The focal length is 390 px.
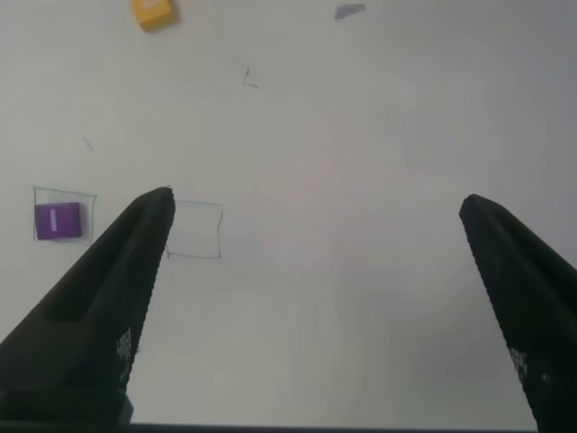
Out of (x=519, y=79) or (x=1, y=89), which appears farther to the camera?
(x=519, y=79)

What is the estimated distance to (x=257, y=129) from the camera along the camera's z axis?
0.341 meters

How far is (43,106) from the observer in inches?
12.92

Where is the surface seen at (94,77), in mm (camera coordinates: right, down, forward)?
(-165, -118, 330)

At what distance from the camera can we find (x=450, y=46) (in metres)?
0.348

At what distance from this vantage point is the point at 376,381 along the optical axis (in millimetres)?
355

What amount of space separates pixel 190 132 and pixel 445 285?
265mm

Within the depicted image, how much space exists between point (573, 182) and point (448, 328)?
0.177 metres

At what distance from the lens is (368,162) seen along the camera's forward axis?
0.347m

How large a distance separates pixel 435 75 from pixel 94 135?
0.994ft

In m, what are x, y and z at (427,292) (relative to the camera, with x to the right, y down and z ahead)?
(0.126, 0.069, 0.354)

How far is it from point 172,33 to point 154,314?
244 mm

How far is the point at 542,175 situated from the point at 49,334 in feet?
1.315

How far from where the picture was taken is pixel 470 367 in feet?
1.177

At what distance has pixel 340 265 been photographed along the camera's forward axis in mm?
349

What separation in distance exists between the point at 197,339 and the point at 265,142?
18.4cm

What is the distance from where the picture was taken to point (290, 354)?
35.0 cm

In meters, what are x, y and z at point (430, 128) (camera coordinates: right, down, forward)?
(0.127, -0.079, 0.349)

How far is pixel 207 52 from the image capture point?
0.336 m
